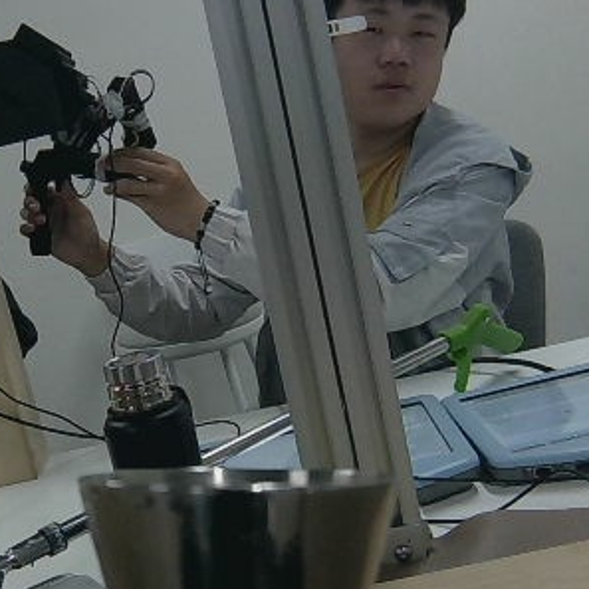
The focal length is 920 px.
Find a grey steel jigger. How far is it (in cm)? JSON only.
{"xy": [236, 572], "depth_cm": 11.8}
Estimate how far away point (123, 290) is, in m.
1.311
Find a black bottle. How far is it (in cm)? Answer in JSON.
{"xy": [149, 427], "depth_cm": 69.3}
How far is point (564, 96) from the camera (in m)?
2.327
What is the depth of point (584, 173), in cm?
236.5
